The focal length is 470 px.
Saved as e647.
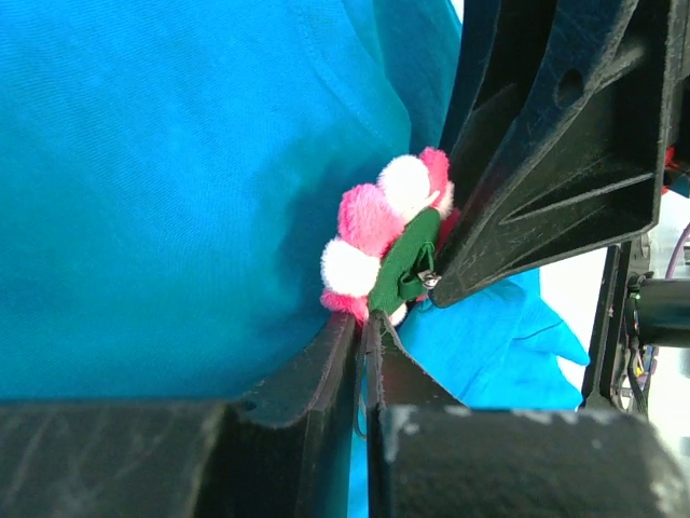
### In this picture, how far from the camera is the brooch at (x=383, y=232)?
about 127 mm

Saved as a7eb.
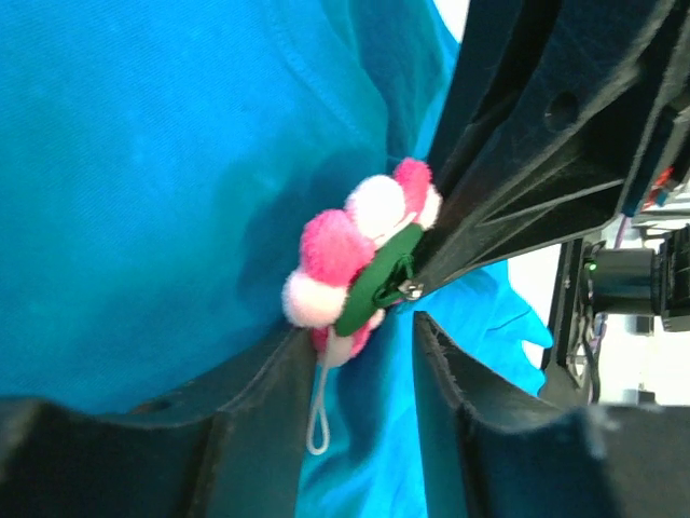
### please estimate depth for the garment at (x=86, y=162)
about 101 mm

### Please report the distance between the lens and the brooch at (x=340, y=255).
about 113 mm

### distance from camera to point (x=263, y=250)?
about 135 mm

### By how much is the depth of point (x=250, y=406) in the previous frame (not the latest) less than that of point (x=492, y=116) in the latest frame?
57 mm

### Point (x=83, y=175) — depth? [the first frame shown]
about 109 mm

